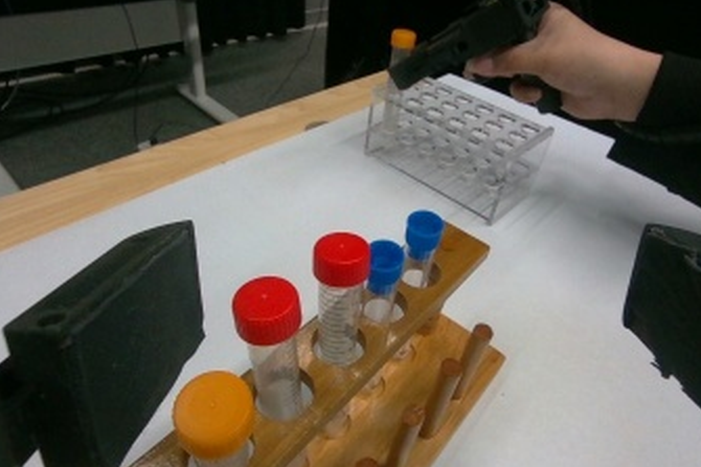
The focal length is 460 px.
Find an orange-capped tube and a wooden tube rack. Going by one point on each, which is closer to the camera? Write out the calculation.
Orange-capped tube: pixel (214, 413), depth ≈ 12.8 cm
Wooden tube rack: pixel (283, 438), depth ≈ 15.8 cm
Compare the depths: 12.8 < 15.8
Closer to the camera: orange-capped tube
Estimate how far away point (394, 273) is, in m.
0.178
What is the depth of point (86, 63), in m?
1.923
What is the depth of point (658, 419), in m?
0.274
